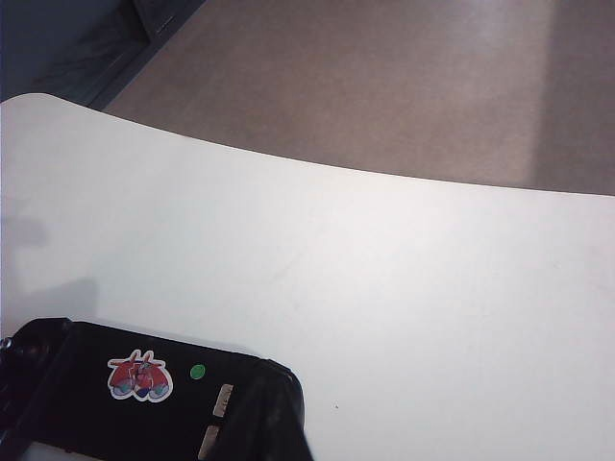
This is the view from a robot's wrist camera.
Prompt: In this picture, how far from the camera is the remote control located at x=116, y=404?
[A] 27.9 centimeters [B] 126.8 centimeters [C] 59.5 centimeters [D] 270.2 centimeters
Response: A

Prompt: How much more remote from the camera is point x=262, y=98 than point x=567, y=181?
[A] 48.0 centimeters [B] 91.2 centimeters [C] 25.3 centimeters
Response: C

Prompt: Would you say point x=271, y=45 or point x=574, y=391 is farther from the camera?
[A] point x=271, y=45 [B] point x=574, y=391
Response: A

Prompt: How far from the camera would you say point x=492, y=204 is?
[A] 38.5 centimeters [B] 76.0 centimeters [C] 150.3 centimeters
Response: A

